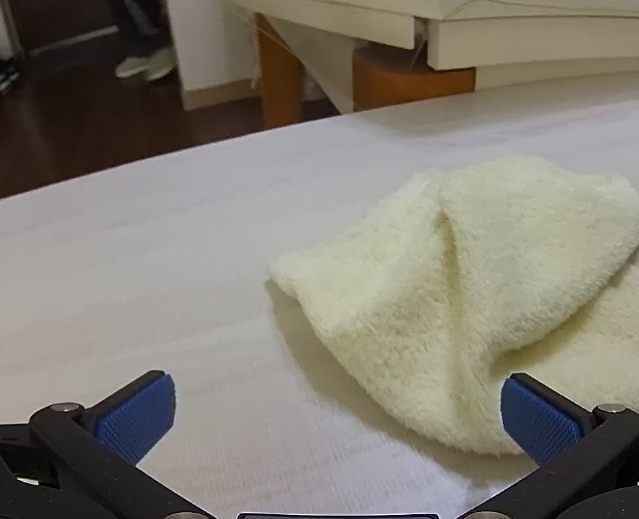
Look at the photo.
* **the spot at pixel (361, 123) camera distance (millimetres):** 369
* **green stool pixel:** not in frame
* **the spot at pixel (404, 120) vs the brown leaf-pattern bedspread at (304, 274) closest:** not in the image
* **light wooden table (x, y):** (60, 279)
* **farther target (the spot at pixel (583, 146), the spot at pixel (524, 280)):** spot at pixel (583, 146)
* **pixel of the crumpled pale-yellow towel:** (507, 294)
